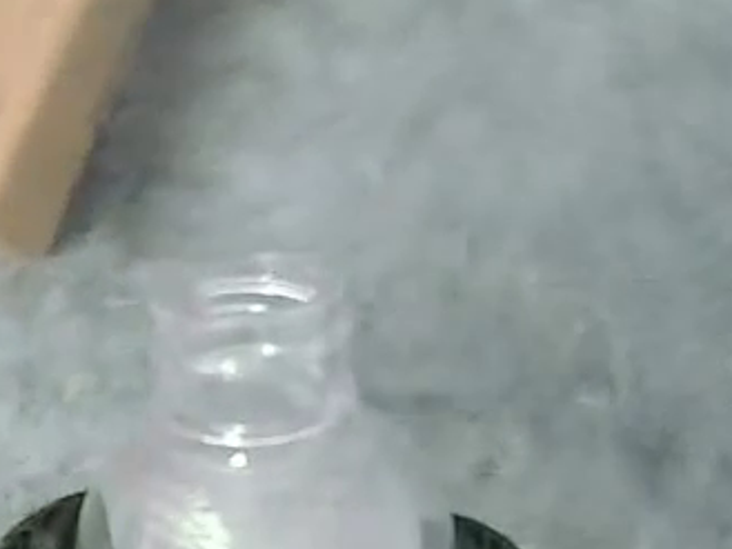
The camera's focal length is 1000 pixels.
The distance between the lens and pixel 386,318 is 22.7cm.
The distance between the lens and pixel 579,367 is 23.3cm.
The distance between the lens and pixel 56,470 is 21.0cm.
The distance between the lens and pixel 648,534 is 22.9cm.
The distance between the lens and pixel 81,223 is 21.9cm.
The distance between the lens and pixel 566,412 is 23.0cm.
